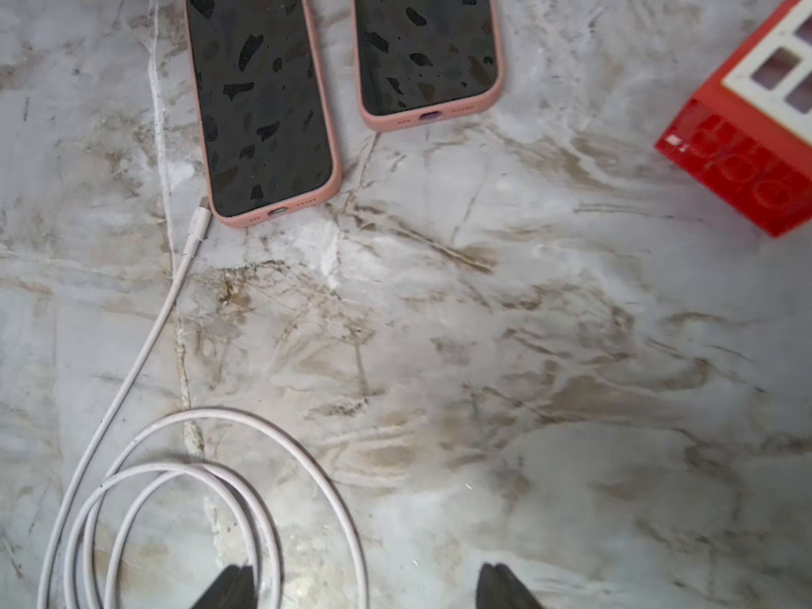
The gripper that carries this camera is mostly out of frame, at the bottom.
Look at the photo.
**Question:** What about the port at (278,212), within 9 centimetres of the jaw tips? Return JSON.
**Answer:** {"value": false}

